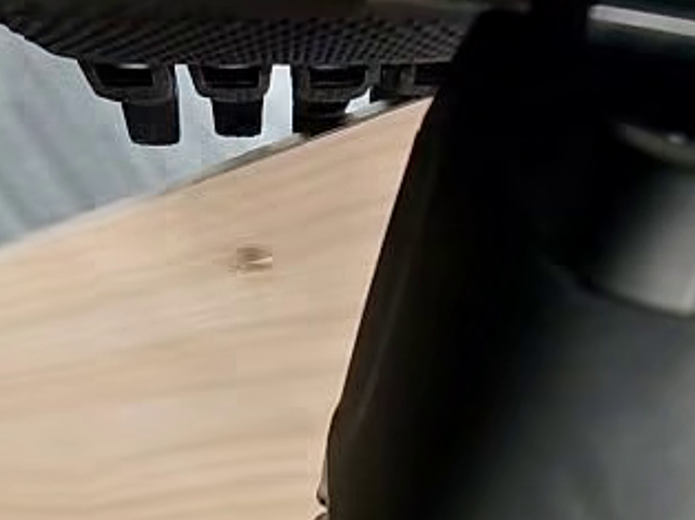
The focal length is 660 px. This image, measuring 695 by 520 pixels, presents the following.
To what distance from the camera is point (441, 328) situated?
0.193 feet

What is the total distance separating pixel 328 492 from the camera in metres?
0.08

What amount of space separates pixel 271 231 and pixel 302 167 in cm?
2.6

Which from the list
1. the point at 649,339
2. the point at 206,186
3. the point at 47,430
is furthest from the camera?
the point at 47,430

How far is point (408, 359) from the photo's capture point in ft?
0.20

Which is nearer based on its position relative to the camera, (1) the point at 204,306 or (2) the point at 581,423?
(2) the point at 581,423

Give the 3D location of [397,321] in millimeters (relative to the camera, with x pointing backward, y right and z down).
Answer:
(-63, 5, 6)

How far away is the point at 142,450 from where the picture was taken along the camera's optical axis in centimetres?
28.1

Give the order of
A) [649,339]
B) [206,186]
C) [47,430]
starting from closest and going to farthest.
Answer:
[649,339] < [206,186] < [47,430]

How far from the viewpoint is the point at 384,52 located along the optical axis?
0.240ft

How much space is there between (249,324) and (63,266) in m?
0.08

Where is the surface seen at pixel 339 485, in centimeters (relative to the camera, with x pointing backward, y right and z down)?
(-7.4, -0.1, 2.5)

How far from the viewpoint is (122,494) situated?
0.970 feet

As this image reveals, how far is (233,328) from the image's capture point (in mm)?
240

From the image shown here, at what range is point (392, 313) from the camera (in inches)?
2.52

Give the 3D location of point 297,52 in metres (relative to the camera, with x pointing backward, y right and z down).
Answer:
(-0.075, -0.006, -0.024)

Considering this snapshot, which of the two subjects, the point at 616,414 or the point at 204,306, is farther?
the point at 204,306

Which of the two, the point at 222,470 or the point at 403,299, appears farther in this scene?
the point at 222,470

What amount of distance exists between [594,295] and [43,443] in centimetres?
30.8

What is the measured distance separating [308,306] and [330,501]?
0.499 ft

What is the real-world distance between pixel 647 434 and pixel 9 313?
275 millimetres

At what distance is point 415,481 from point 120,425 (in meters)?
0.24

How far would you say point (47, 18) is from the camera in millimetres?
66
